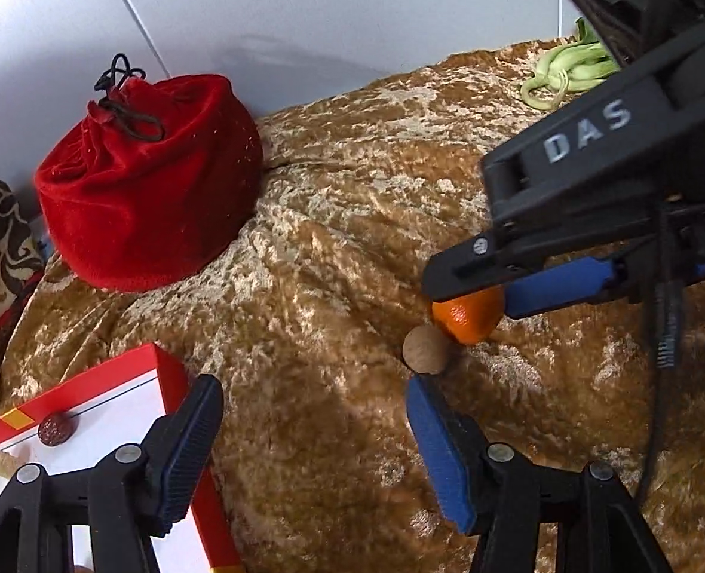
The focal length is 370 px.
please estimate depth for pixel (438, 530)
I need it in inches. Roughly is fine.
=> 5 inches.
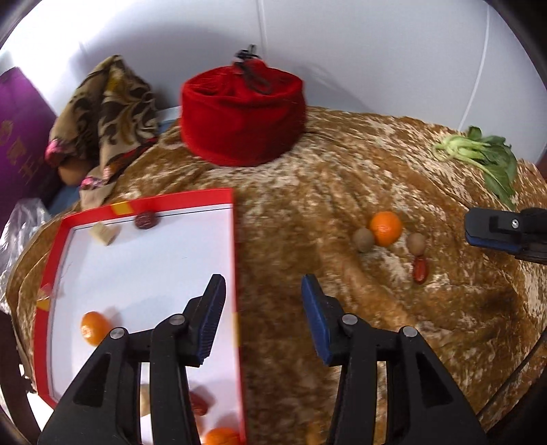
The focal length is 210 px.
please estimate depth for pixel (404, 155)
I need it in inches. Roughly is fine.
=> 9 inches.
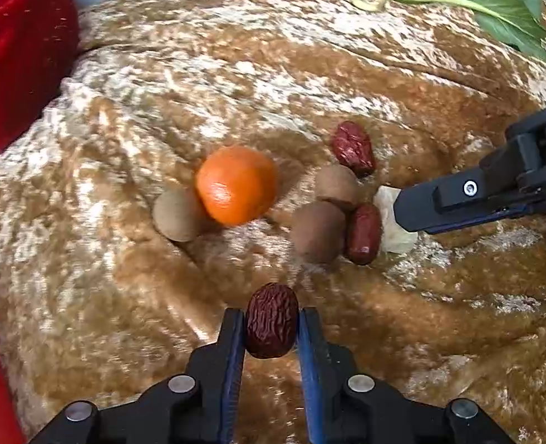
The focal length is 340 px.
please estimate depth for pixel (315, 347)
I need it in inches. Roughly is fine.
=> 4 inches.
